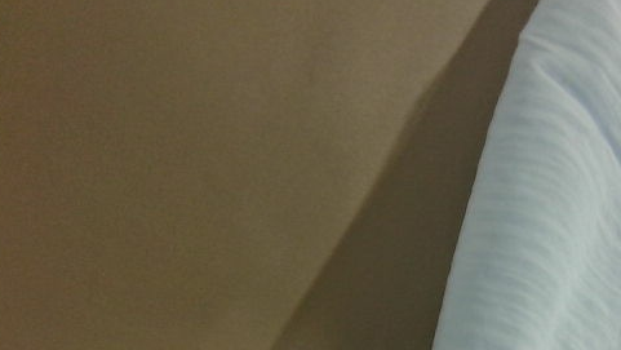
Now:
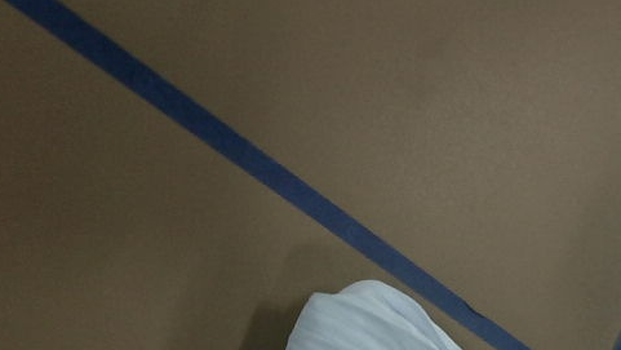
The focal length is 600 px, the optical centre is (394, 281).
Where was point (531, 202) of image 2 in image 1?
out of view
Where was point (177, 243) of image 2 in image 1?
out of view
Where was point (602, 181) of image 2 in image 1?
out of view
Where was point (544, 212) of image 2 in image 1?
out of view
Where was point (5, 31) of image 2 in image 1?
out of view
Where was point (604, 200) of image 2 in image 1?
out of view
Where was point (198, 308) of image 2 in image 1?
out of view
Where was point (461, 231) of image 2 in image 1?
out of view
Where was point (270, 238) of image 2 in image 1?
out of view
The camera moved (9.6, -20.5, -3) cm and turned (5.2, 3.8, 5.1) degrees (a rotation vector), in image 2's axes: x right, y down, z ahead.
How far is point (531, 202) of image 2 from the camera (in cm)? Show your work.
In image 1: out of view, so can't triangulate
Estimated depth ≈ 28.7 cm
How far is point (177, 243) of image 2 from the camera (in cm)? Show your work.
In image 1: out of view, so can't triangulate
Estimated depth ≈ 21.1 cm
